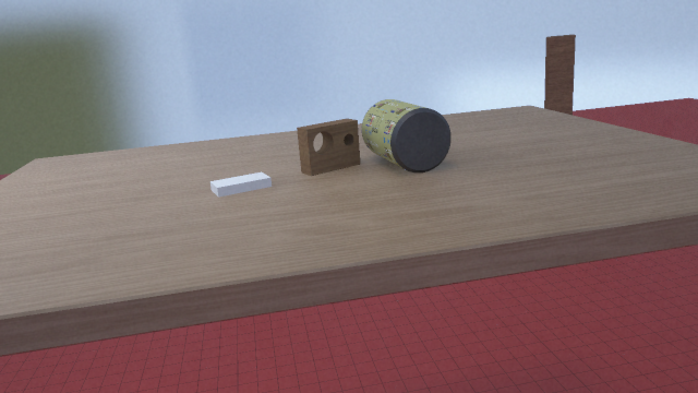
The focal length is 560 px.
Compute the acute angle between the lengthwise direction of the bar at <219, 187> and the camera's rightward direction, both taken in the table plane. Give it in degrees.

27

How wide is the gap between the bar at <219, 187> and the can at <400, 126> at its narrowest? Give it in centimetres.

13.3

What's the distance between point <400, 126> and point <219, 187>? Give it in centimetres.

20.8

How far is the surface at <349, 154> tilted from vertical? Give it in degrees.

0

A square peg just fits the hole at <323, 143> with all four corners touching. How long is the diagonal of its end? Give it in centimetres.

2.8

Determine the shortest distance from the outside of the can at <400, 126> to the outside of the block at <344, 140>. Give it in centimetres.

1.1

